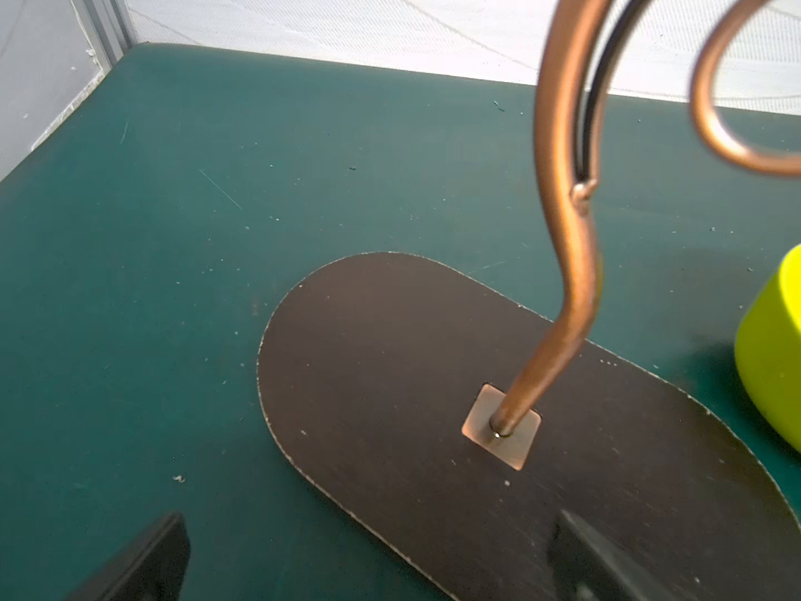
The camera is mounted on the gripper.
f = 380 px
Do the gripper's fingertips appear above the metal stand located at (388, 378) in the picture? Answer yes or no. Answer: No
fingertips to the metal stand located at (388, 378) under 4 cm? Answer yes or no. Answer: No
